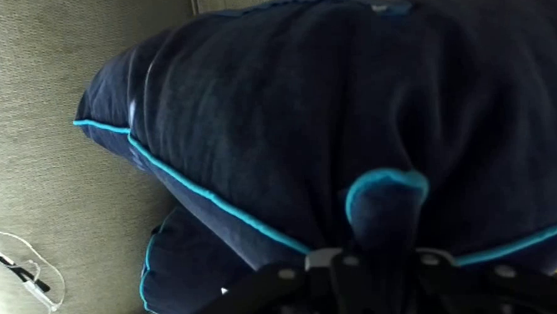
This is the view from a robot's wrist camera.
Q: Say the depth of pixel 209,112.
A: 19.2 centimetres, roughly.
Q: Please tell me the depth of the blue pillow at 256,111 as seen from the camera.
A: Somewhere near 18.1 centimetres.
Q: Please tell me the depth of pixel 459,209 as seen from the camera.
A: Roughly 16.0 centimetres from the viewpoint.
Q: Find the depth of pixel 394,214.
A: Around 14.1 centimetres.
